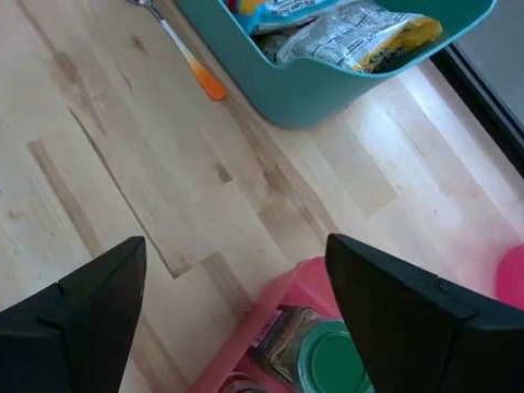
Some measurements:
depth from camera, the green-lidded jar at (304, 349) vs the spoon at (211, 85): closer
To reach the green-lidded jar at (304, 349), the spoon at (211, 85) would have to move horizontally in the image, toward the right.
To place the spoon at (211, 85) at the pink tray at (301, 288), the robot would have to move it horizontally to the right in the image.
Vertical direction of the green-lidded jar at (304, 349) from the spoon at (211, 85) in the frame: down
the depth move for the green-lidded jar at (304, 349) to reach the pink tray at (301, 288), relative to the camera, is farther
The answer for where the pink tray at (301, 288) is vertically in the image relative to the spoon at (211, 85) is down.
